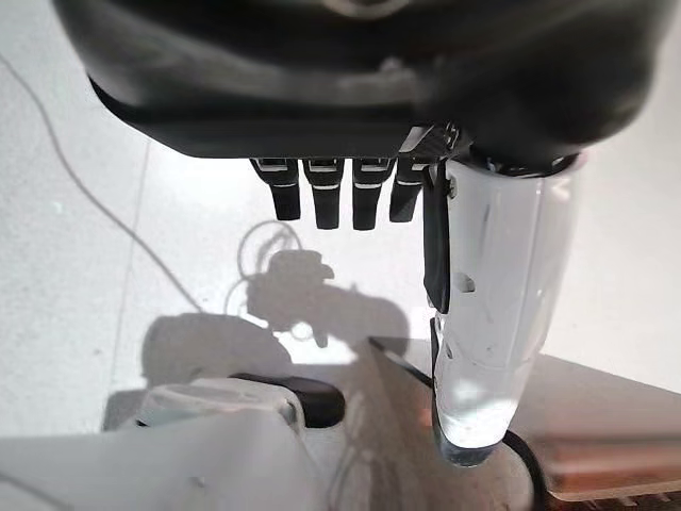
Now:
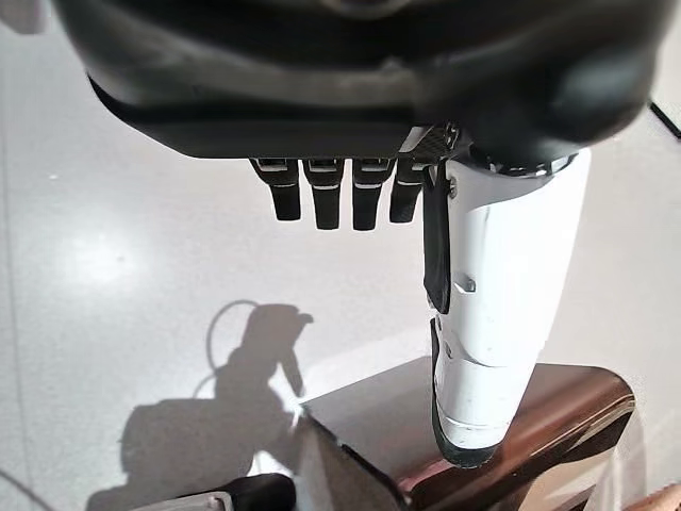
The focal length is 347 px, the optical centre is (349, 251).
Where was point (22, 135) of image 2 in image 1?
out of view
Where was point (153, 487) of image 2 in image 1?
[219, 353]
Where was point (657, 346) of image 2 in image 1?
out of view
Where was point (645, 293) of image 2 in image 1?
out of view
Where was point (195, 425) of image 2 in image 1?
[269, 314]
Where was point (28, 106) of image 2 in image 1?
out of view
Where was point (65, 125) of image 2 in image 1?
out of view
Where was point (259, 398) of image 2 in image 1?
[333, 314]
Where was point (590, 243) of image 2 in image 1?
out of view
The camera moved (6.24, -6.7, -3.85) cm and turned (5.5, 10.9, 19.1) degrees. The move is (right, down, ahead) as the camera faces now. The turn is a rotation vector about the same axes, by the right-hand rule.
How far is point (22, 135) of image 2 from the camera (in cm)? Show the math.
In image 1: out of view, so can't triangulate
Depth by eye ≈ 63.4 cm
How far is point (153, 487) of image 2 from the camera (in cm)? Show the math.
In image 1: (219, 353)
Lens distortion: small
With the camera's turn undone = (219, 353) rotated by (-5.5, -10.9, -19.1) degrees = (185, 455)
Disparity in x = 185 - 153 = 32 px
Pixels from centre = 185 - 349 = -164 px
Depth = (focal length * move right - pixels from centre * move ahead) / disparity = (347 * 6.24 - (-164) * (-3.85)) / 32 = (2165.28 - 631.4) / 32 = 1533.88 / 32 = 47.9 cm
